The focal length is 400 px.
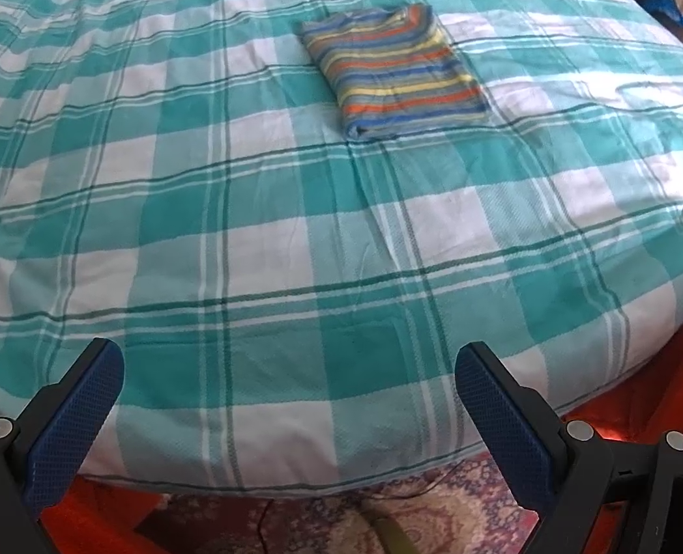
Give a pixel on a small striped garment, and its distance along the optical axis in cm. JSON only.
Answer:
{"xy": [393, 71], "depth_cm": 47.5}

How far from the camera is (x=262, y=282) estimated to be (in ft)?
1.170

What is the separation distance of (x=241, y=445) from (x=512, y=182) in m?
0.363

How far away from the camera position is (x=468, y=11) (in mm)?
551

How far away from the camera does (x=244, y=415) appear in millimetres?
298

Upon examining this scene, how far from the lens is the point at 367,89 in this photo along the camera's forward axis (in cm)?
45.4

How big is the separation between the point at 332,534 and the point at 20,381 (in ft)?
1.974

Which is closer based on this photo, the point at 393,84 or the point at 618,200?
the point at 618,200

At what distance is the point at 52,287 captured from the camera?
13.99 inches

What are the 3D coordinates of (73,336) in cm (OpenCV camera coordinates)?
(-25.7, 6.6, 32.8)

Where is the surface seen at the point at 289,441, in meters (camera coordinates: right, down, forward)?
(-0.037, 0.127, 0.290)

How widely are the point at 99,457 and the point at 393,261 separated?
0.314 m

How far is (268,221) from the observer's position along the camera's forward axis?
387 mm

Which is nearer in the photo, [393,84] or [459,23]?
[393,84]

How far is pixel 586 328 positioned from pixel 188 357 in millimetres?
345

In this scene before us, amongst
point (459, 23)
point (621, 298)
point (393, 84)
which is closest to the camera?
point (621, 298)

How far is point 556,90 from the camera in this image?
0.464 meters

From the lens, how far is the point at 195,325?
337mm
